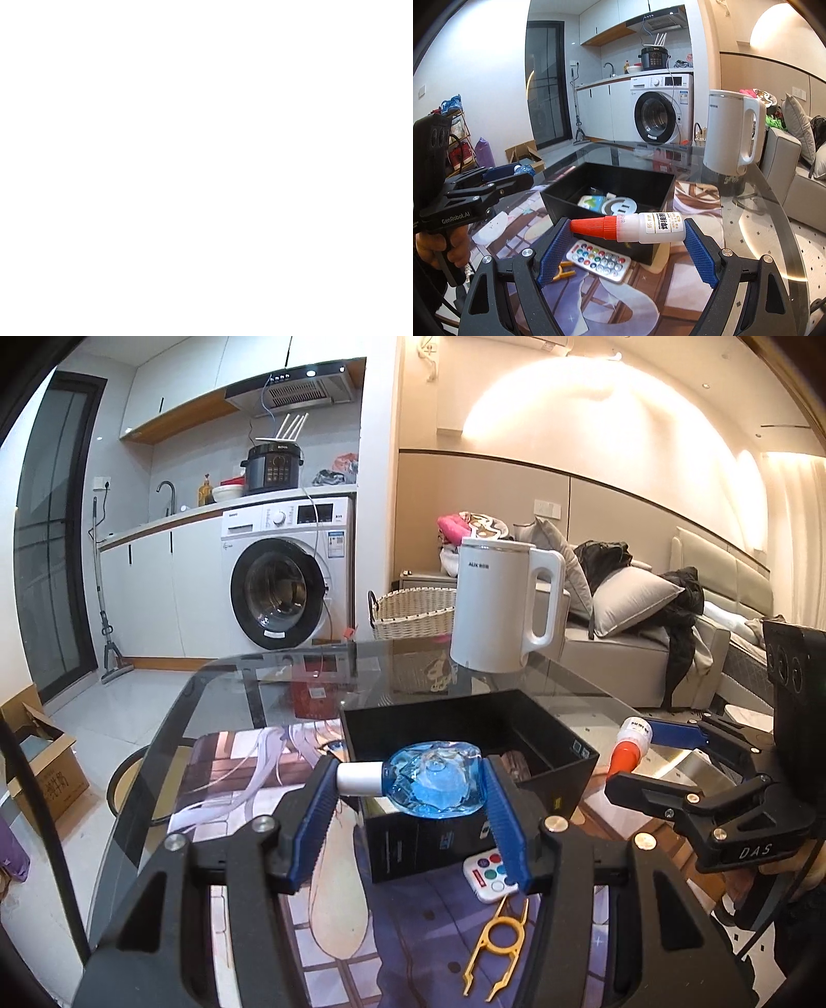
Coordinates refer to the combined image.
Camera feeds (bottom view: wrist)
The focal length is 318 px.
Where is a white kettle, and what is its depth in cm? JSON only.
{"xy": [504, 605], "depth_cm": 49.2}
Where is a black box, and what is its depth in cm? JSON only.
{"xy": [561, 745], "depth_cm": 24.4}
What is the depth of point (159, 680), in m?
1.439
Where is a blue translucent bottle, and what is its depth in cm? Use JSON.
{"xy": [433, 785], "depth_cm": 10.8}
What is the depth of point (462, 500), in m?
1.582
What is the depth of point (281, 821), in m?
0.078
